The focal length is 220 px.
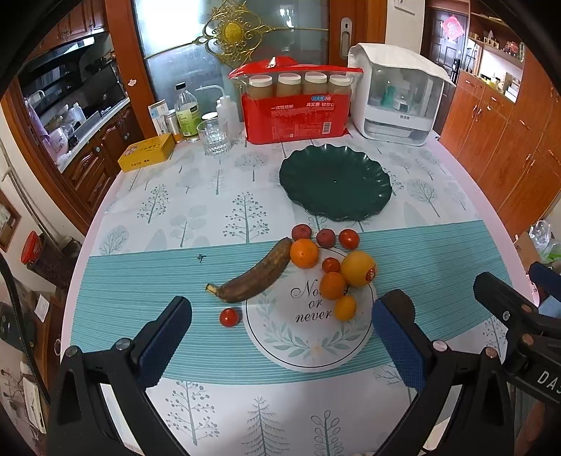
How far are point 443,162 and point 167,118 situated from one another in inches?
34.81

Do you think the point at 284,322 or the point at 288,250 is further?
the point at 288,250

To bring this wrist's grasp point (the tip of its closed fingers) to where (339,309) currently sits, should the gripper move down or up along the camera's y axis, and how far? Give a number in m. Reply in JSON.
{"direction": "down", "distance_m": 0.062}

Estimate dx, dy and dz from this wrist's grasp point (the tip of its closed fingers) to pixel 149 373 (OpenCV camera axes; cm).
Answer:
(-5.1, 1.9, -6.9)

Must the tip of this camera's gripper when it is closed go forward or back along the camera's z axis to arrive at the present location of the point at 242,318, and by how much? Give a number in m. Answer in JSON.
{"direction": "forward", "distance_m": 0.165}

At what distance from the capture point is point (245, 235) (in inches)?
14.96

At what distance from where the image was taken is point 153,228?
401 mm

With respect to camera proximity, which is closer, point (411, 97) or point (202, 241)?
point (202, 241)

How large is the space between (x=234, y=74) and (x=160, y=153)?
310mm

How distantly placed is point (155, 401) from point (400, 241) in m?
0.498

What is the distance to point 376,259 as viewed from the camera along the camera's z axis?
340mm

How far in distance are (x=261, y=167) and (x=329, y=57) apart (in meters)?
0.464

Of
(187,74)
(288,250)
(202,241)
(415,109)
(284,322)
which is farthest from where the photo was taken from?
(187,74)

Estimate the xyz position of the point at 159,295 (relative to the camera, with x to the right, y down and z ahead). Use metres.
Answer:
(-0.203, 0.098, 0.317)

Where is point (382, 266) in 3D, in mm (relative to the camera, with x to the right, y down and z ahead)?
(174, 48, 332)

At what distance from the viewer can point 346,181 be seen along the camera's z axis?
1.446 feet

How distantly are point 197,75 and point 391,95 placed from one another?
60.1 cm

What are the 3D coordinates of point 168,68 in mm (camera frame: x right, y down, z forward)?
(-363, -554, 472)

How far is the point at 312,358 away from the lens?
258mm

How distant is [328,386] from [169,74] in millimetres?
892

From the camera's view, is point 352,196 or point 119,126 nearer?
point 352,196

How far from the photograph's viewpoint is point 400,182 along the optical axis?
1.472 ft

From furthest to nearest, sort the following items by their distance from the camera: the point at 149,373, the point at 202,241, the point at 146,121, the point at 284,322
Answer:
the point at 146,121, the point at 202,241, the point at 284,322, the point at 149,373

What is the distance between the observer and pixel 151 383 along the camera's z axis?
0.199 ft

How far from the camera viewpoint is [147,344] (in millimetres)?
67

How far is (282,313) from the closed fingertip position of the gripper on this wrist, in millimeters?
184

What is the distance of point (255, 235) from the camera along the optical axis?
379mm
